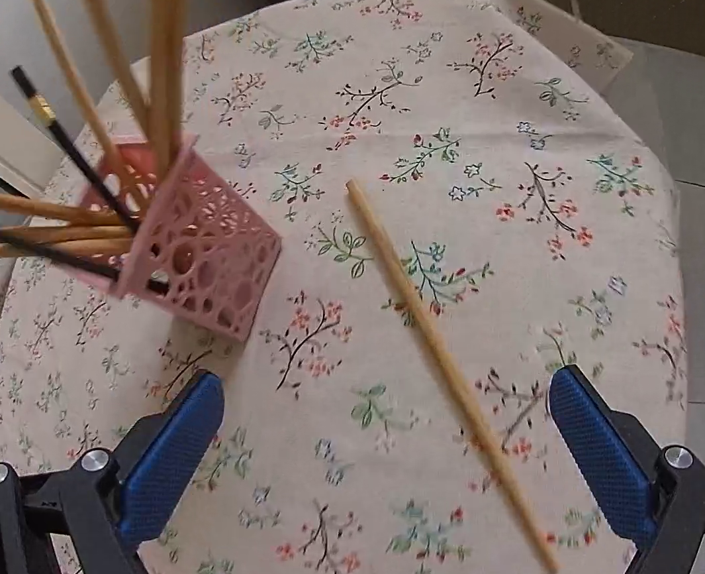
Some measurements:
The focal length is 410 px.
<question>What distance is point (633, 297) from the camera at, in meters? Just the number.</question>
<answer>0.163</answer>
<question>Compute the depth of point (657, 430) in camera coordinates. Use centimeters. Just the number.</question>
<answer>14.0</answer>
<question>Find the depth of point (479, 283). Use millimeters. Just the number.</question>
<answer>192</answer>
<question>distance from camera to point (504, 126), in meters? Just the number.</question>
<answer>0.214</answer>
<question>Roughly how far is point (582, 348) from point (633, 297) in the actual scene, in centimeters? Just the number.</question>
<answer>3.8</answer>
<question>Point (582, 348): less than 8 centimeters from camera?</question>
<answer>No.</answer>
